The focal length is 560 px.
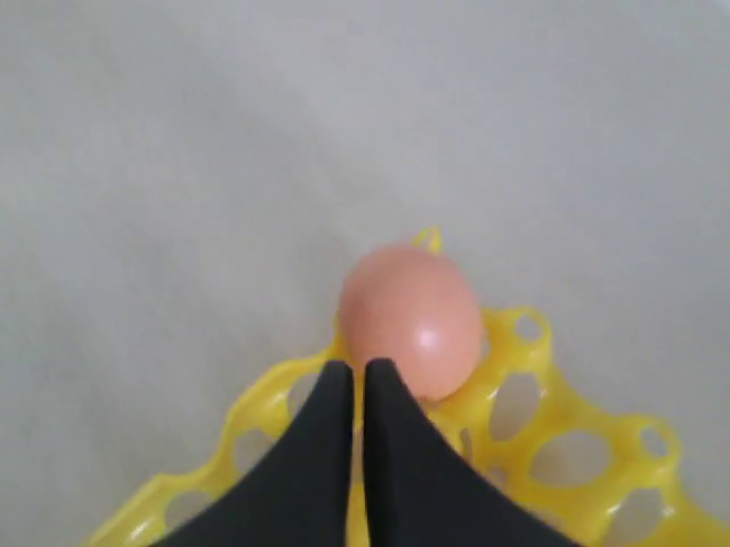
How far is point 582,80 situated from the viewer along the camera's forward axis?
1.067ft

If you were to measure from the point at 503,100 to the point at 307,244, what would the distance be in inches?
5.56

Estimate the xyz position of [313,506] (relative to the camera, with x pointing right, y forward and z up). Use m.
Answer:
(-0.006, 0.068, -0.031)

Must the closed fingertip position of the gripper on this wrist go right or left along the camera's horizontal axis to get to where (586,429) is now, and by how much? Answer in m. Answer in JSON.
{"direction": "right", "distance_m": 0.089}

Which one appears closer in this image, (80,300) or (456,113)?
(80,300)

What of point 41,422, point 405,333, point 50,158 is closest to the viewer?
point 405,333

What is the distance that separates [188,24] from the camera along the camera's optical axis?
32.2 cm

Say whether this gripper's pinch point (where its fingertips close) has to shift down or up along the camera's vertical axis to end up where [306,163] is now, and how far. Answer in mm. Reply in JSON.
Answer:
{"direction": "up", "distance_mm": 76}

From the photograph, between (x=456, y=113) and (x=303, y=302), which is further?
(x=456, y=113)

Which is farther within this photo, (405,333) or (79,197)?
(79,197)

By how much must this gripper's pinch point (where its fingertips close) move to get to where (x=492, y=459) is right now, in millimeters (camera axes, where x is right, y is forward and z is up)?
(48, 88, -45)

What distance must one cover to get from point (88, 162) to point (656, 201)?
283 millimetres

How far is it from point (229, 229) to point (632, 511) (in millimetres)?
200

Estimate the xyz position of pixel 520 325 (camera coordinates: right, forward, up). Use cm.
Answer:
(7.0, 24.9, -3.3)

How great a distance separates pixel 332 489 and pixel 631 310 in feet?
0.740

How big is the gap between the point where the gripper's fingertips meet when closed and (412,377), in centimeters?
5.0

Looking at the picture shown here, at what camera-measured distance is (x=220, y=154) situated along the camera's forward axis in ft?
0.924

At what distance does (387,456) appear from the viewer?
8.1 cm

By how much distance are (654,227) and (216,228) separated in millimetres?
214

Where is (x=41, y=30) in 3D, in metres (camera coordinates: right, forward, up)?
(-0.177, 0.312, 0.122)

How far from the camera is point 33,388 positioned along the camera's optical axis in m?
0.223

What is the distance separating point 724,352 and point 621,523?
0.322ft

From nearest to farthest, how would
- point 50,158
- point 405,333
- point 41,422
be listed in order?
point 405,333 → point 41,422 → point 50,158

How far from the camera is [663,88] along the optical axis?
0.326 meters

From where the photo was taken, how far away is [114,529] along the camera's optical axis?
0.196m

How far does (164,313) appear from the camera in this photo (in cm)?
24.1

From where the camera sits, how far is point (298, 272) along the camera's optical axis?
25.4 cm
